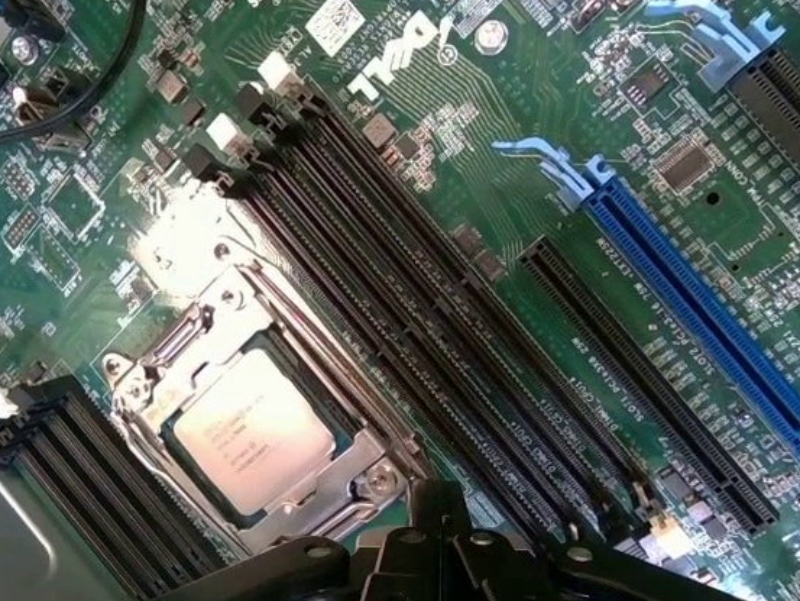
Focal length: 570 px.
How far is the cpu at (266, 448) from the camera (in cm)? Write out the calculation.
Actual span ≈ 3.8 cm
Endpoints: (212, 388), (297, 483)
Span in the image = √((297 − 212)² + (483 − 388)²) = 127 px
Depth = focal length × actual span / span in the image = 570 × 3.8 / 127 = 17.1 cm
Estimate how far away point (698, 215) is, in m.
0.137
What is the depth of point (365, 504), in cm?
16.7
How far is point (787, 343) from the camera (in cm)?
13.7
